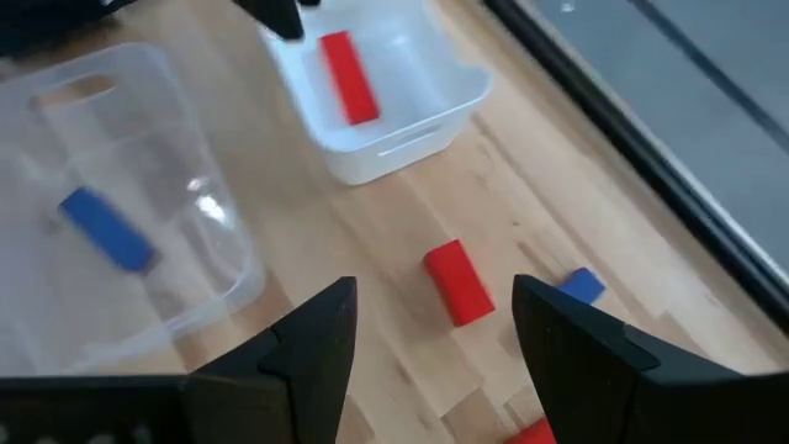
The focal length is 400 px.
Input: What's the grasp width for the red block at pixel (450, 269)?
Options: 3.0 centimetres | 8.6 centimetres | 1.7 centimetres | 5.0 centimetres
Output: 3.0 centimetres
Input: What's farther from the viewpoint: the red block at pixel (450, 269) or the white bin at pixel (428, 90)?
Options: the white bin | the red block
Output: the white bin
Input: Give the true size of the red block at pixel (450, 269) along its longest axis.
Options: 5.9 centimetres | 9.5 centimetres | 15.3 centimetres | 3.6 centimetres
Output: 5.9 centimetres
